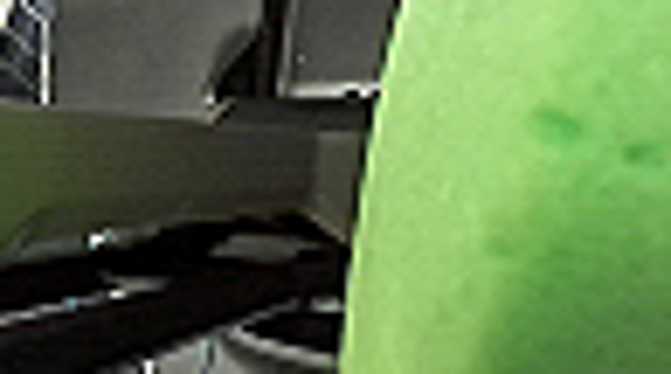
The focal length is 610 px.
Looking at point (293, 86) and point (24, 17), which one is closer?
point (293, 86)

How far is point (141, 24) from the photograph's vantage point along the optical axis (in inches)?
20.75

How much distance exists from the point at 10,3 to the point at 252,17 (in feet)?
2.51

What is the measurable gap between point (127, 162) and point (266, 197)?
6.1cm

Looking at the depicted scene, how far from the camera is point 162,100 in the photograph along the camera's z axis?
0.51 metres

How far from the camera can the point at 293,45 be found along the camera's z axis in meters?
0.49

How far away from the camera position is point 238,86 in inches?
17.72

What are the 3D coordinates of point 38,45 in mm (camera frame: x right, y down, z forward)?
(-465, -222, 1042)

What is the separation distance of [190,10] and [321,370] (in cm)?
29.7

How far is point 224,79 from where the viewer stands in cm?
43.9

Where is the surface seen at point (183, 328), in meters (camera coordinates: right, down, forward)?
(-0.046, 0.044, 0.190)

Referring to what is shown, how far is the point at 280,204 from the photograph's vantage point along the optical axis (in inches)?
8.90

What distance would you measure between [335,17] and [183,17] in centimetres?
12.4

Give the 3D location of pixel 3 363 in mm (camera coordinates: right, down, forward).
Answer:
(-76, 41, 147)

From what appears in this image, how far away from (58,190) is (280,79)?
34.8cm

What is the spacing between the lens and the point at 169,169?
17.5 cm

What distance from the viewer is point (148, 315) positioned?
0.604ft

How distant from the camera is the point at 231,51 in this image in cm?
46.1

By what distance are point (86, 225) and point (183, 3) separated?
0.39m
